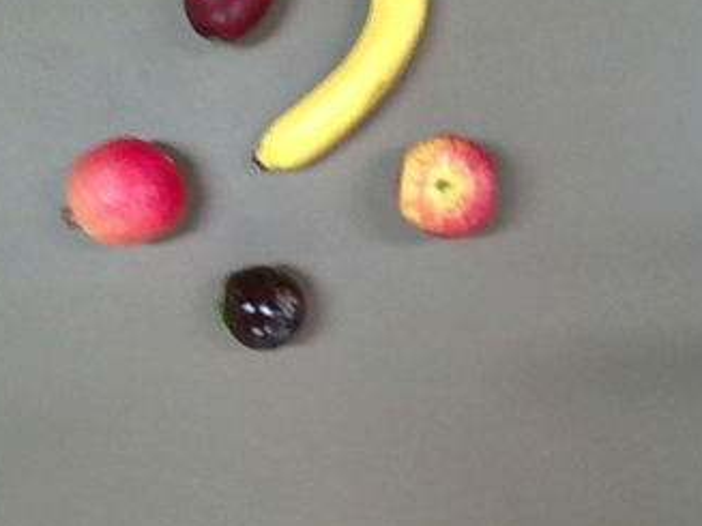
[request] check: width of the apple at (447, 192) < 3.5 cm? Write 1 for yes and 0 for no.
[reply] 0
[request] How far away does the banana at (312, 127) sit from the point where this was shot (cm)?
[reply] Looks like 57.3 cm.
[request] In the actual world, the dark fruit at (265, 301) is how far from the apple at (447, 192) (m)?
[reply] My estimate is 0.147 m.
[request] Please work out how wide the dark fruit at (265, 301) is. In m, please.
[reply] 0.058 m wide.
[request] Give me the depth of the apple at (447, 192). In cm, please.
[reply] The camera is 54.6 cm from the apple at (447, 192).
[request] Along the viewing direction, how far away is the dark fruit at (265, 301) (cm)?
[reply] 57.6 cm, roughly.
